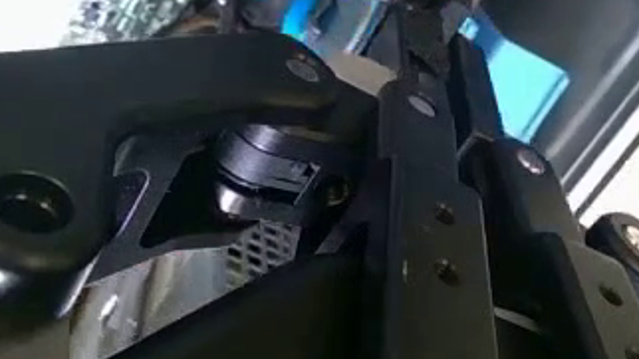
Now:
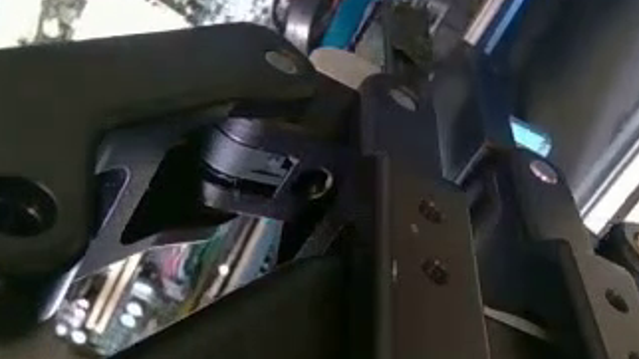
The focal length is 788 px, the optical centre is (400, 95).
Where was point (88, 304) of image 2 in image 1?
out of view
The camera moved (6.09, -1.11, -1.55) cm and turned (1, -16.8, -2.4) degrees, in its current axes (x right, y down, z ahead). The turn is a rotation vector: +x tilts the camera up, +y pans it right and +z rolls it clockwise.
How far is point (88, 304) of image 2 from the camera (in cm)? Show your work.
Same point in image 1: out of view, so can't triangulate
Depth ~ 39.9 cm
